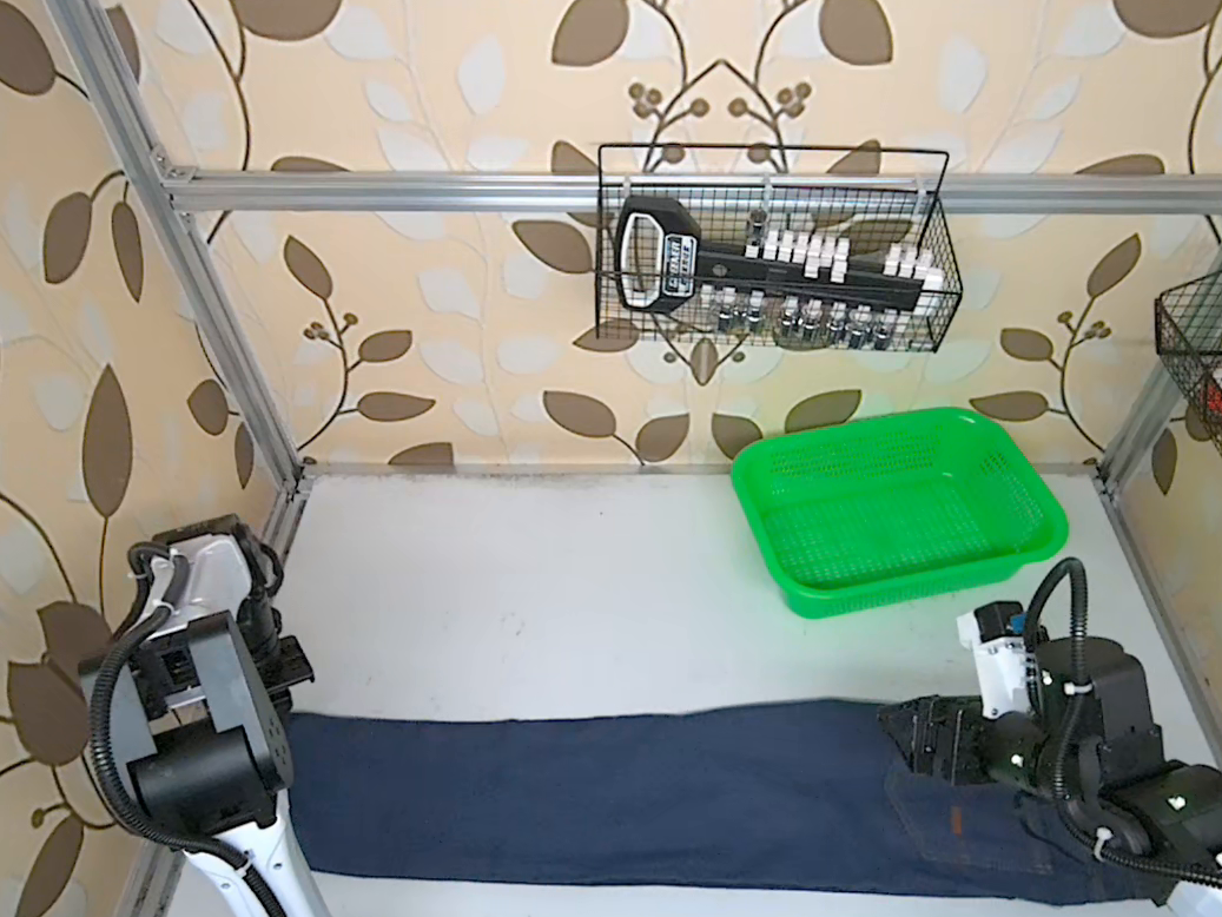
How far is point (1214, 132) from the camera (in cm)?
90.2
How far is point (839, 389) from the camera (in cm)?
116.5
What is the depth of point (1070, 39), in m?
0.832
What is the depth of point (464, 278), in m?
1.031
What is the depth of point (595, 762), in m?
0.945
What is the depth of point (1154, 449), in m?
1.200
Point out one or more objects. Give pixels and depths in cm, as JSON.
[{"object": "green perforated plastic basket", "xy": [853, 514], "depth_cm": 117.4}, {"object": "black handheld tool in basket", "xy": [661, 263], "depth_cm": 86.7}, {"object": "aluminium frame structure", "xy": [173, 196], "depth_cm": 93.2}]
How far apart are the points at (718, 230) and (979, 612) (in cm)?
44.7
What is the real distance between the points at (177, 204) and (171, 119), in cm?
8.3
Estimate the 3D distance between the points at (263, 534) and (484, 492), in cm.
31.8
